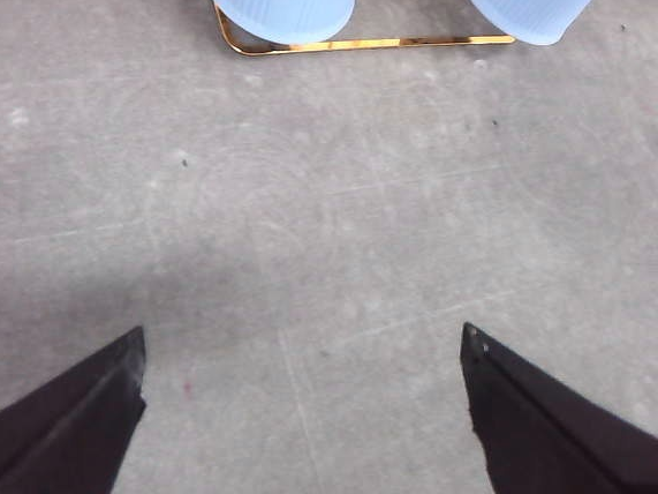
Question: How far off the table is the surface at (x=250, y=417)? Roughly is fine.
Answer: 0.00 metres

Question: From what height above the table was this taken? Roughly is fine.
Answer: 0.26 metres

